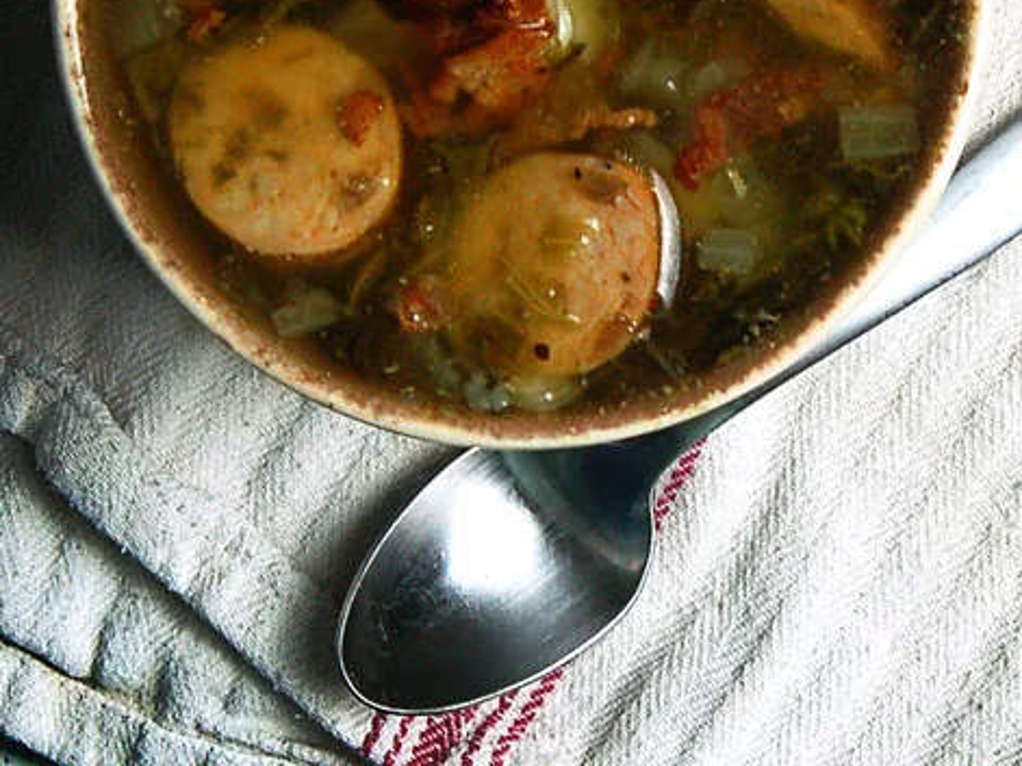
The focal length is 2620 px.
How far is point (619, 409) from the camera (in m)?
0.34
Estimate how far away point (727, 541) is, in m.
0.42
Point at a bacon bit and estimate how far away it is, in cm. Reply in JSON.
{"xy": [476, 40], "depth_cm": 33.5}
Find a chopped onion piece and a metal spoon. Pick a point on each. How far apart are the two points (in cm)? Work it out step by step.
Chopped onion piece: at (877, 131), depth ≈ 34.6 cm
Metal spoon: at (591, 506), depth ≈ 41.1 cm
Gap in the image plane ≈ 7.1 cm
Depth gap = 41.1 - 34.6 = 6.5 cm
Straight-line distance = sqrt(gap in the image plane^2 + depth gap^2) = sqrt(7.1^2 + 6.5^2) = 9.6 cm
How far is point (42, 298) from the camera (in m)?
0.40
